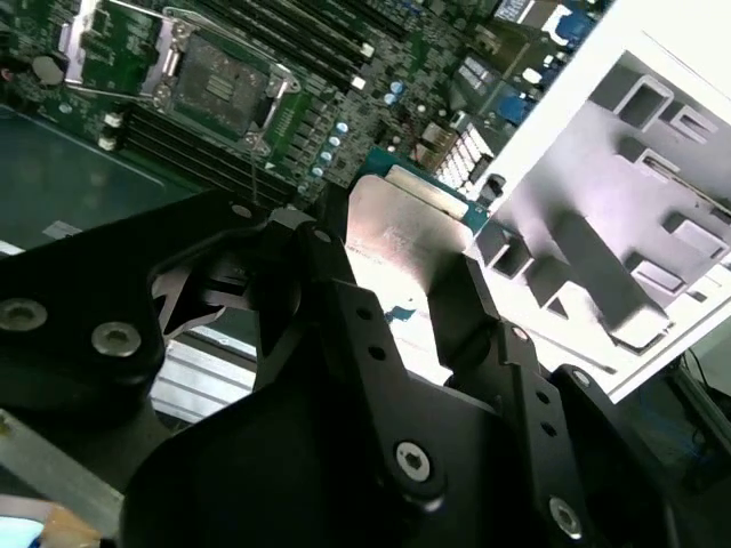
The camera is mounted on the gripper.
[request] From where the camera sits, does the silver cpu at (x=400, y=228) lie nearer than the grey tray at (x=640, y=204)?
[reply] yes
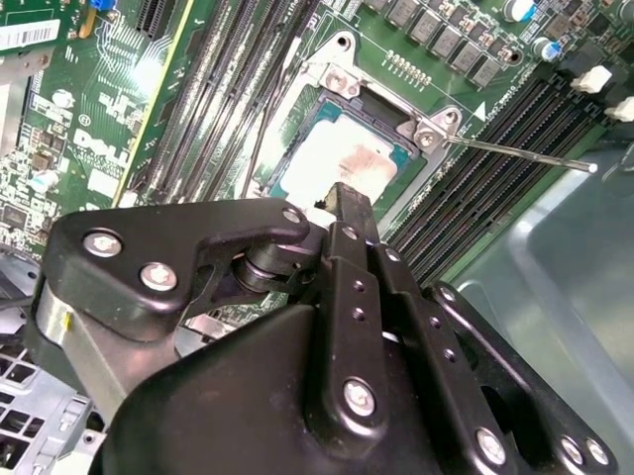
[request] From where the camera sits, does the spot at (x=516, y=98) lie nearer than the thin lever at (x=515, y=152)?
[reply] no
